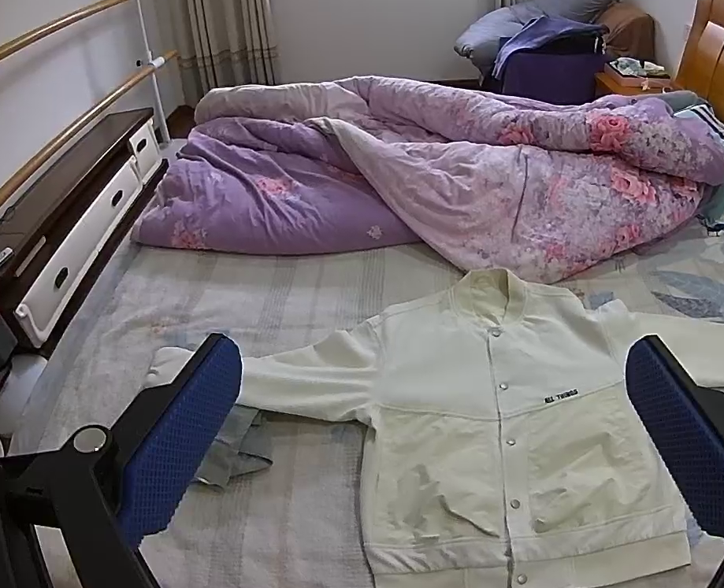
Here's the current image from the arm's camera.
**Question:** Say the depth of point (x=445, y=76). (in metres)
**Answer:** Point (x=445, y=76) sits about 3.29 metres away.

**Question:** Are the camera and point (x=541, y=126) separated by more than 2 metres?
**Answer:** no

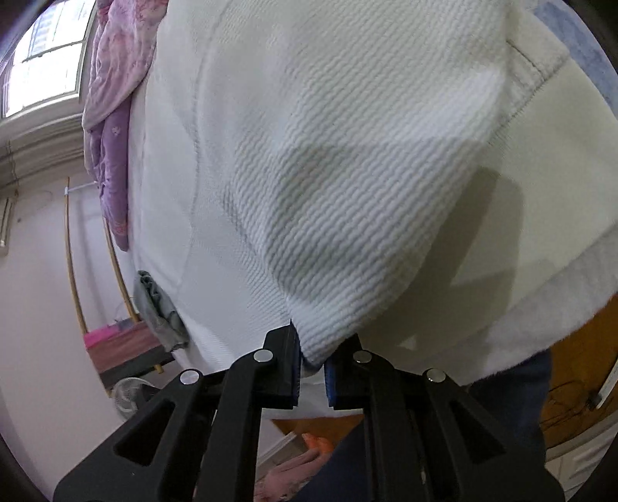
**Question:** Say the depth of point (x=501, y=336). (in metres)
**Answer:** Point (x=501, y=336) sits about 0.08 metres away.

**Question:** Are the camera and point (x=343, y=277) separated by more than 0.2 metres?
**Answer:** no

